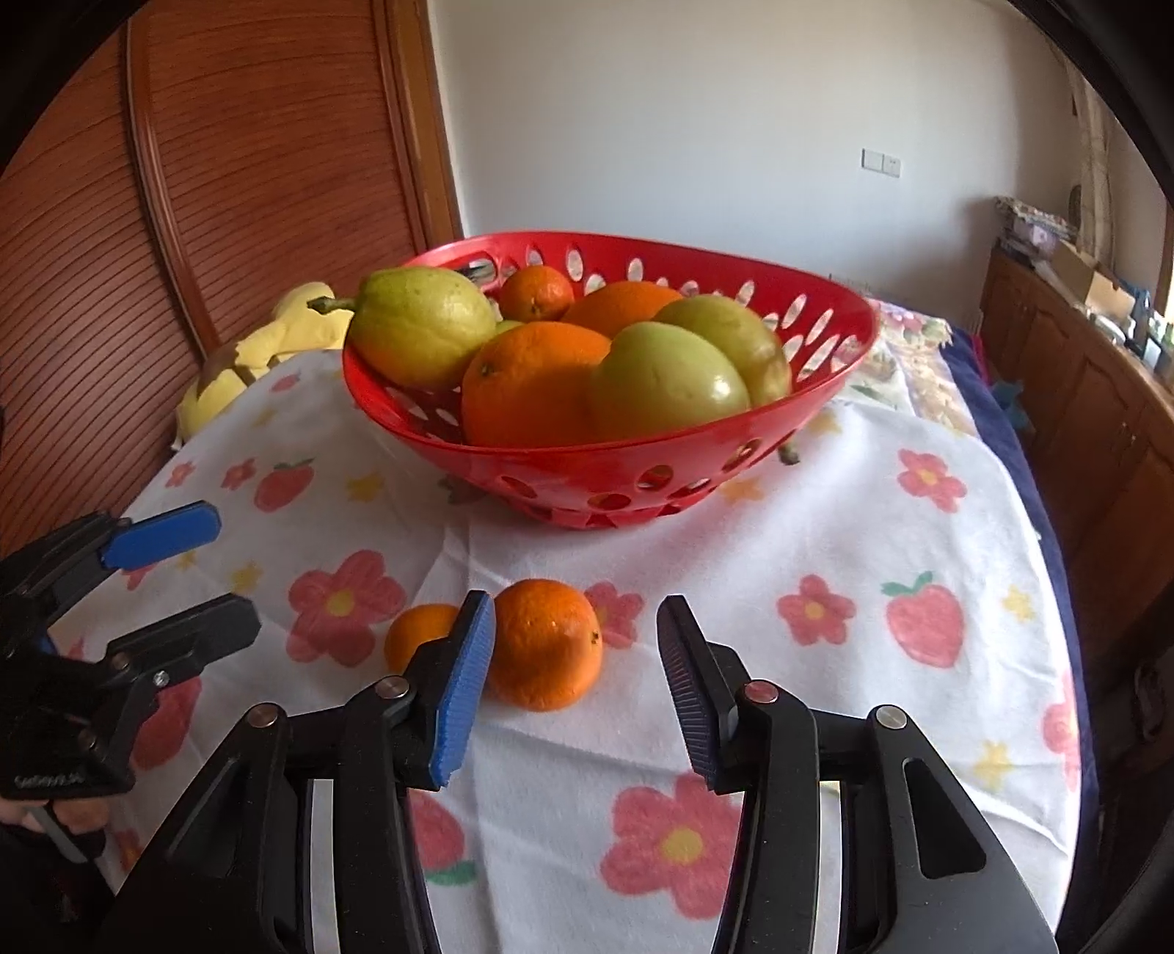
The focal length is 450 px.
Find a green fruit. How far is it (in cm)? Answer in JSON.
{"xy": [662, 379], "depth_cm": 12.4}
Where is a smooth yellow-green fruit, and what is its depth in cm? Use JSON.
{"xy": [422, 323], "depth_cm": 16.6}
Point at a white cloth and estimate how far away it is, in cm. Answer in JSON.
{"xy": [792, 564], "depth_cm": 18.4}
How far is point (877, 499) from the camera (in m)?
0.205
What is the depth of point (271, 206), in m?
0.634
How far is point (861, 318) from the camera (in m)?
0.147
